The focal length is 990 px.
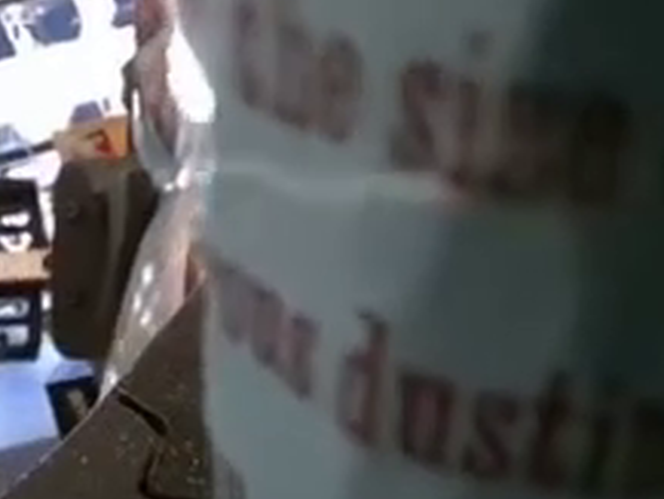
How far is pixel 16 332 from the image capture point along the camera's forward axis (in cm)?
30.6

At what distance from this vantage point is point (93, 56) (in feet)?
15.01

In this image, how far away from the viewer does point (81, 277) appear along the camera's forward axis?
299 mm

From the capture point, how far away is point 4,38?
4.46 meters

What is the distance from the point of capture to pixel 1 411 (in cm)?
394.4

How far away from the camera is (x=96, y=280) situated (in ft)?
0.98

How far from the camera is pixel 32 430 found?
3711 millimetres

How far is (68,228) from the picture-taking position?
0.30 meters
